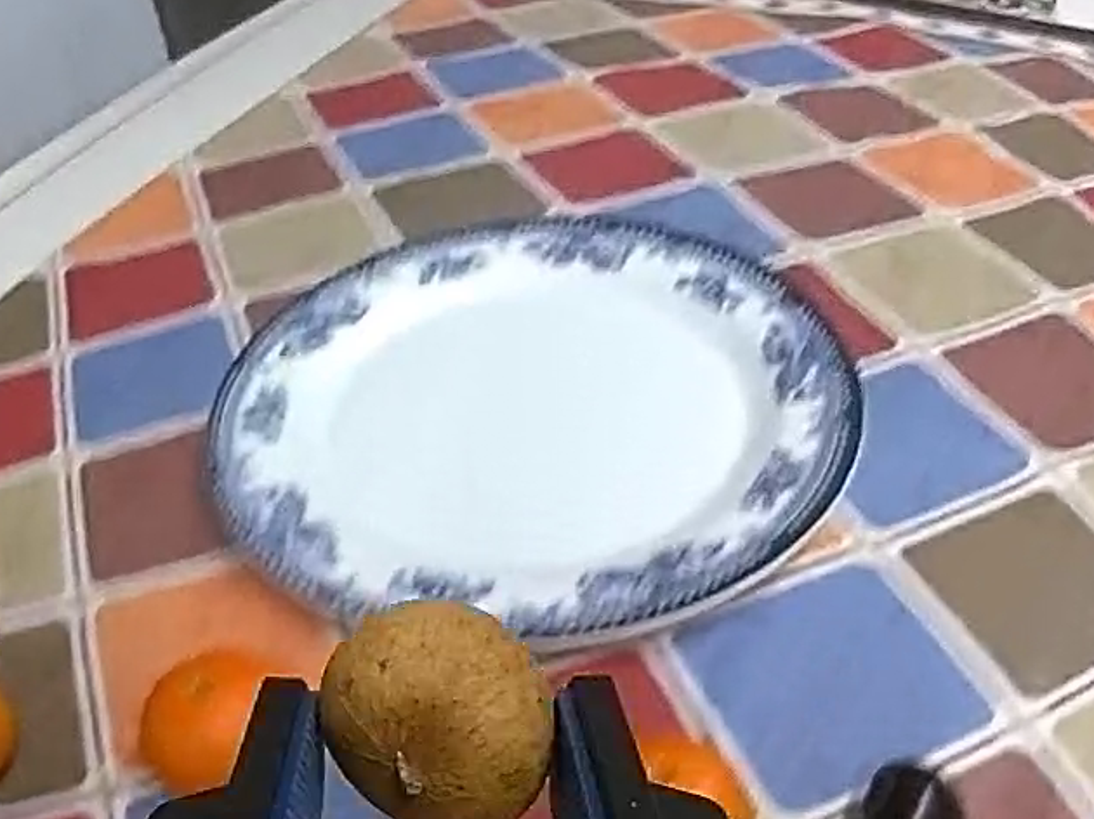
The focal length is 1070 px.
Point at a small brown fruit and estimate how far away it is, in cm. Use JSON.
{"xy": [440, 719], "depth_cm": 10.9}
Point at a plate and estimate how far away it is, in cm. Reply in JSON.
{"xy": [817, 405], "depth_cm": 33.2}
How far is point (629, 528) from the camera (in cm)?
31.4
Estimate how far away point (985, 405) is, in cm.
33.8
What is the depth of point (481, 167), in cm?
51.9
